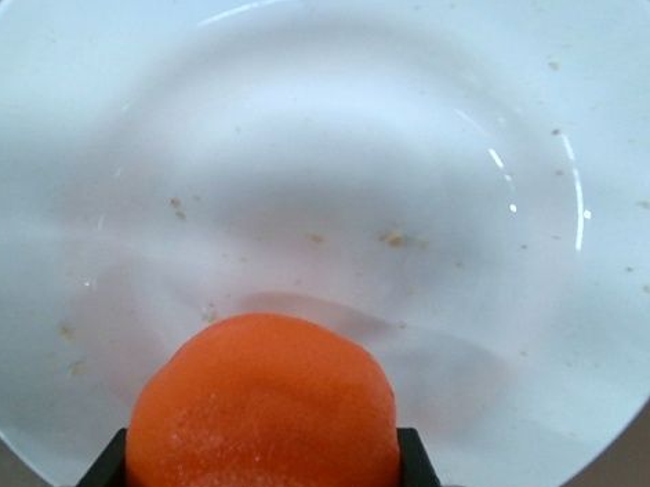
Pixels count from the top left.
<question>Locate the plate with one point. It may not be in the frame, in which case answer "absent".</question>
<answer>column 340, row 145</answer>
